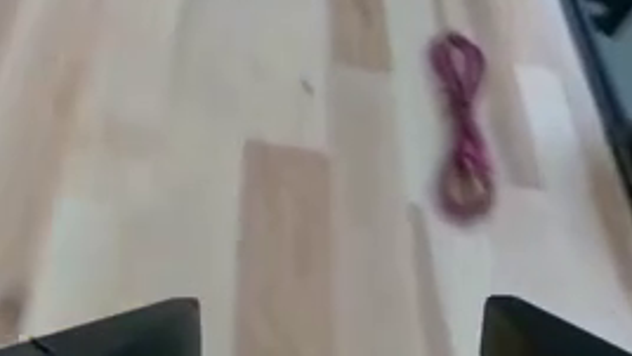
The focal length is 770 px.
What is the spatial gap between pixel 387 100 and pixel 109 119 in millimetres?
169

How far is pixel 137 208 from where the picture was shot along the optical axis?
0.367 meters

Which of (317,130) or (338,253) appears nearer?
(338,253)

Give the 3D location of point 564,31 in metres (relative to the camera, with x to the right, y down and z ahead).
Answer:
(0.181, -0.107, 0.573)

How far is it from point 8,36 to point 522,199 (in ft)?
0.998

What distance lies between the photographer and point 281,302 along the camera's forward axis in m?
0.357

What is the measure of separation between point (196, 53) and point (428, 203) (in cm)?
15.9

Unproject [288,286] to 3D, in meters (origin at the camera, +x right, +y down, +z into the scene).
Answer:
(-0.013, 0.052, 0.364)

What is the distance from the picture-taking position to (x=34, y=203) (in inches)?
13.82

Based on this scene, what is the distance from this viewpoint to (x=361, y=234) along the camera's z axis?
0.397m

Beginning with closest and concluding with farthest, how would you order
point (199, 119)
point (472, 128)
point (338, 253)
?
point (338, 253), point (199, 119), point (472, 128)

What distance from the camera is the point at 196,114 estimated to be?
41.7 cm

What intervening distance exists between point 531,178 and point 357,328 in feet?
0.541

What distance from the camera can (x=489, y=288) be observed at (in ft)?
1.310

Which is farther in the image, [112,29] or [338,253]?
[112,29]

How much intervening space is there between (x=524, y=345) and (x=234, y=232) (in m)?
0.293

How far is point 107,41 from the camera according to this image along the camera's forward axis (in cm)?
43.3

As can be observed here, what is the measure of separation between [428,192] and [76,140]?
192 mm

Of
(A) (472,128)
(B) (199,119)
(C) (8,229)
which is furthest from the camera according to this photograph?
(A) (472,128)

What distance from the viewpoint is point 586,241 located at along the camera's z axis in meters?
0.443

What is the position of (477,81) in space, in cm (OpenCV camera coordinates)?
(10.4, -6.2, 50.4)

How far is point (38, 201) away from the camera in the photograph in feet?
1.157

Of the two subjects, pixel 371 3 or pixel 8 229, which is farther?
pixel 371 3
